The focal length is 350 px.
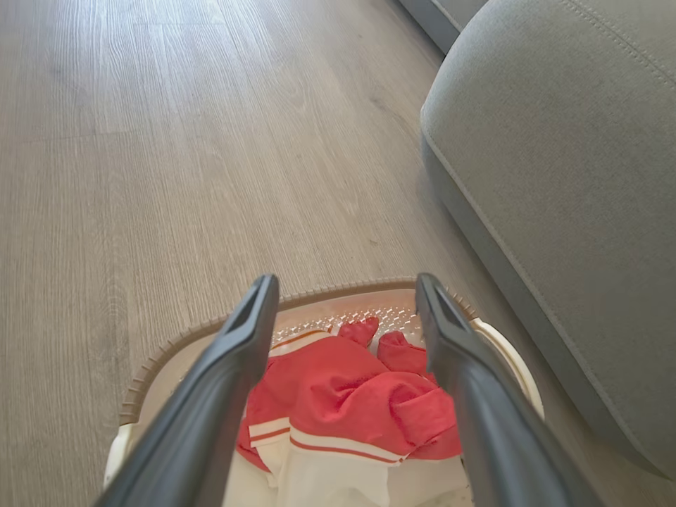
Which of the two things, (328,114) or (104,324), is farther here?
(328,114)

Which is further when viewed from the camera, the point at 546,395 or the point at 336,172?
the point at 336,172

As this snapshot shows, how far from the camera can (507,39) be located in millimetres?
347

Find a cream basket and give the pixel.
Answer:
(140, 373)

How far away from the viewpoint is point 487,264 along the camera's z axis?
454mm

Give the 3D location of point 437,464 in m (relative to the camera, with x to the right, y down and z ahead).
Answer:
(0.099, 0.209, 0.341)

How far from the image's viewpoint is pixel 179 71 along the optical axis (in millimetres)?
615

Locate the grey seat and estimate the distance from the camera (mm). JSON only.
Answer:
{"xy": [612, 198], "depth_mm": 287}

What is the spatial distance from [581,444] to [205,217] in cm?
57.5

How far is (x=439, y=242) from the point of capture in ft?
1.75

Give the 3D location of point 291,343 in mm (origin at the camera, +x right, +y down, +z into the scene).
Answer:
(-42, 80, 316)

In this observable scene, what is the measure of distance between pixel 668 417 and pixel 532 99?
0.32m

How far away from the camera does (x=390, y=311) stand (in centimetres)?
35.2

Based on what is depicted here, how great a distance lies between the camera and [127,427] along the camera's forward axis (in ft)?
0.72

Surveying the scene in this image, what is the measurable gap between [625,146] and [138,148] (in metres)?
0.59

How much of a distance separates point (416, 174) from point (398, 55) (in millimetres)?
375

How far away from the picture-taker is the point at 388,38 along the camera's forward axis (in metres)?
0.82

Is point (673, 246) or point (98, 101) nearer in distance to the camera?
point (673, 246)

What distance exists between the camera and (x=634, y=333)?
294 millimetres
